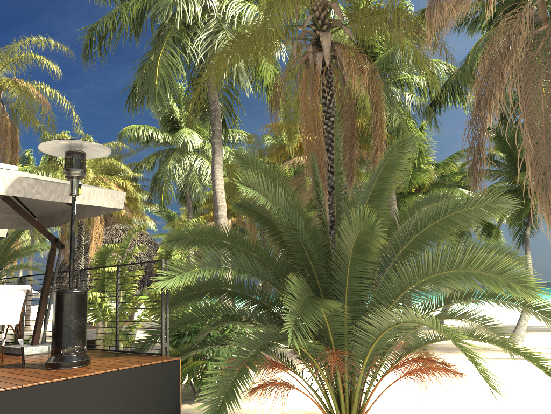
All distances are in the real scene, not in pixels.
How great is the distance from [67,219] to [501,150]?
27019 mm

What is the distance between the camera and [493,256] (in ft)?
21.2

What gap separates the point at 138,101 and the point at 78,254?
357 inches

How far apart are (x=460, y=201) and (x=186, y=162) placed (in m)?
26.9

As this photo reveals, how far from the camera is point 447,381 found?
510 inches

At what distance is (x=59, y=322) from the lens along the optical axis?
4.46 metres

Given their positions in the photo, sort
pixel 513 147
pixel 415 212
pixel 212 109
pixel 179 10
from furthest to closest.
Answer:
pixel 513 147
pixel 212 109
pixel 179 10
pixel 415 212

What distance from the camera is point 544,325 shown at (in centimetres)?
3038

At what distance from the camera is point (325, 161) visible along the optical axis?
20.3m

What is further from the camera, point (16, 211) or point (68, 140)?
point (16, 211)

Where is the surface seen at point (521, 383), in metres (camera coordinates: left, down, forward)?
(-6.33, 4.76, 12.26)

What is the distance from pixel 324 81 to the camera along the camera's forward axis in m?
9.24

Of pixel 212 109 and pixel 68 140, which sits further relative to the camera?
pixel 212 109

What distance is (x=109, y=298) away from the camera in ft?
46.0

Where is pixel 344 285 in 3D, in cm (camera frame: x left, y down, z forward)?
(-83, 106, 576)

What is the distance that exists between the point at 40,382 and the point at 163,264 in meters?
1.69

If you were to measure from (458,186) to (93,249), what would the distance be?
68.8ft

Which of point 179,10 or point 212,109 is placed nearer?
point 179,10

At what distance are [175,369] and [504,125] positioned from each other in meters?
19.1

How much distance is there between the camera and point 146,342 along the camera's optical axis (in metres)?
5.12

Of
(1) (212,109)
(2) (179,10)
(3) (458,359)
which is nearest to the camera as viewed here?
(2) (179,10)

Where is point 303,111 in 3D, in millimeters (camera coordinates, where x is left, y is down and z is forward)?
(-495, -1543, 8519)

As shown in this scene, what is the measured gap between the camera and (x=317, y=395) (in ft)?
20.2
